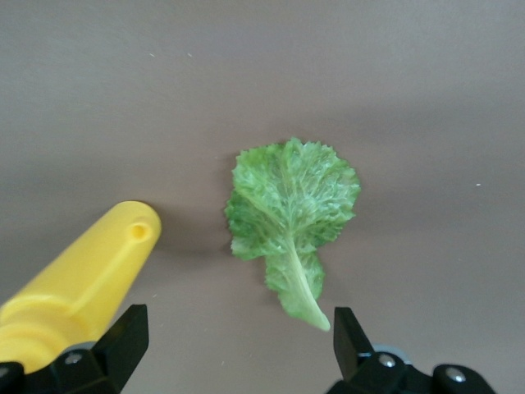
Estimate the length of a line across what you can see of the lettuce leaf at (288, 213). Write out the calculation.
Real size: about 13.5 cm
Edge pixels: (272, 289), (304, 144)
Size in pixels = sqrt((304 - 272)^2 + (289 - 144)^2) = 148 px
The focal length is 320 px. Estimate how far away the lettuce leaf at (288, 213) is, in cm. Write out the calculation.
Depth = focal length * real size / size in pixels = 320 * 13.5 / 148 = 29.2 cm
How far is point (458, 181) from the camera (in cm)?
29.0
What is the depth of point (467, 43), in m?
0.251
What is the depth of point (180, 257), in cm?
29.8
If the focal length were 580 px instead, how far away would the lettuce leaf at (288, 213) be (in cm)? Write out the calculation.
Depth = focal length * real size / size in pixels = 580 * 13.5 / 148 = 52.9 cm
